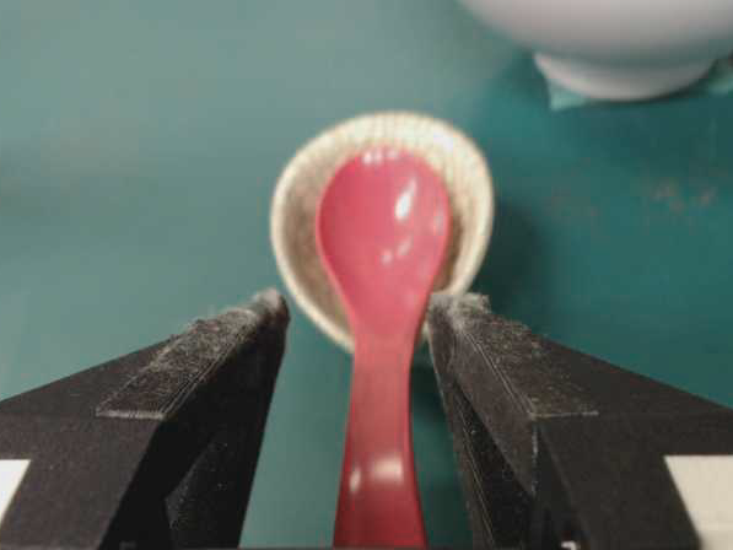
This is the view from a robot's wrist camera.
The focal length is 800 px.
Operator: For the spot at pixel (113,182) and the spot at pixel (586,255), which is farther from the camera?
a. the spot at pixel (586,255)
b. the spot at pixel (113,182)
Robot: b. the spot at pixel (113,182)
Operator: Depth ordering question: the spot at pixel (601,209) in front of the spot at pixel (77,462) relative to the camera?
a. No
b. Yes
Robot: a. No
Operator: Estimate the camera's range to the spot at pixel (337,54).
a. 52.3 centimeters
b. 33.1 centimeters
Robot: b. 33.1 centimeters
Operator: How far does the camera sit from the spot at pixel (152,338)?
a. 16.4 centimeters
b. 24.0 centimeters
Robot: b. 24.0 centimeters
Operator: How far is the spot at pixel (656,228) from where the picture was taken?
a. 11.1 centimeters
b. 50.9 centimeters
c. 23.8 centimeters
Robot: c. 23.8 centimeters
